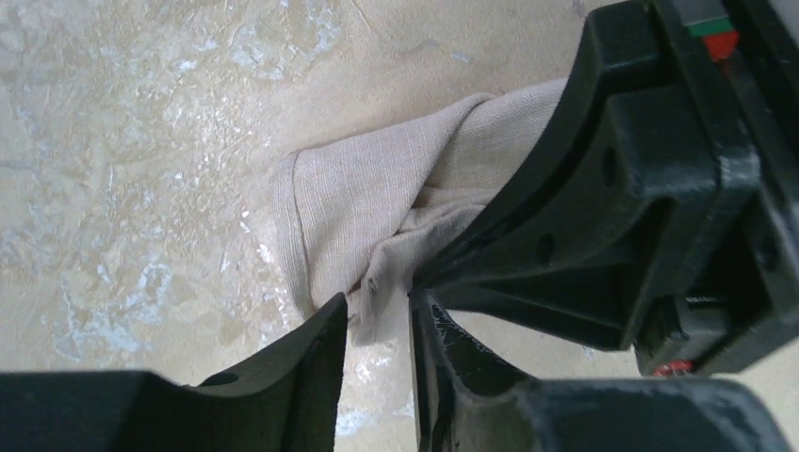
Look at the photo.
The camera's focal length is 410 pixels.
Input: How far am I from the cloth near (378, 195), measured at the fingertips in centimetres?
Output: 3.8 centimeters.
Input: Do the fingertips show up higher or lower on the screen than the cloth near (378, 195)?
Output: Lower.
